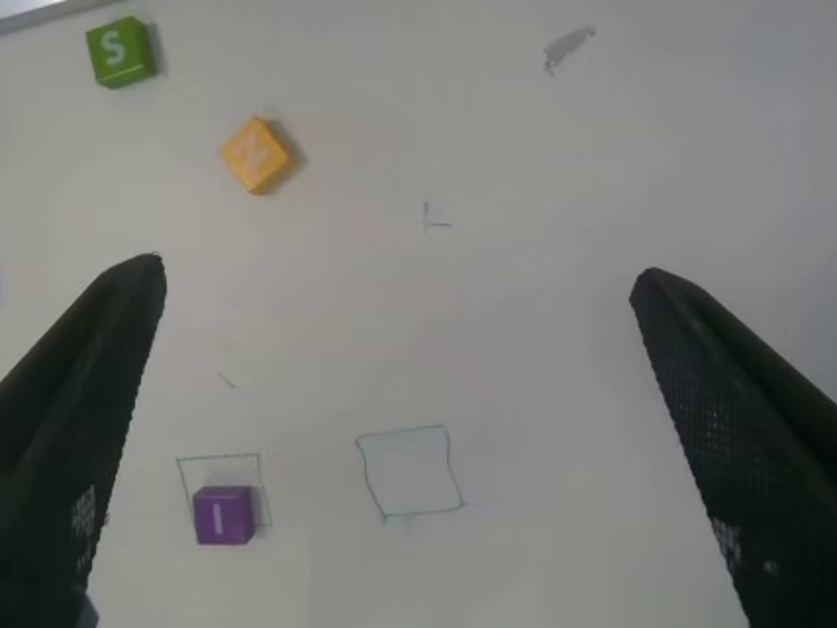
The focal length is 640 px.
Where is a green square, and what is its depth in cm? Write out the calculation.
Pixel: (120, 48)
Endpoints: (113, 23), (129, 84)
Size in the image = sqrt((129 - 113)^2 + (84 - 23)^2) = 63 px
Physical size: about 3.2 cm
Depth = focal length * physical size / size in the image = 640 * 3.2 / 63 = 32.5 cm
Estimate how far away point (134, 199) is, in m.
0.369
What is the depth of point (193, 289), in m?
0.366
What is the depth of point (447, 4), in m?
0.324
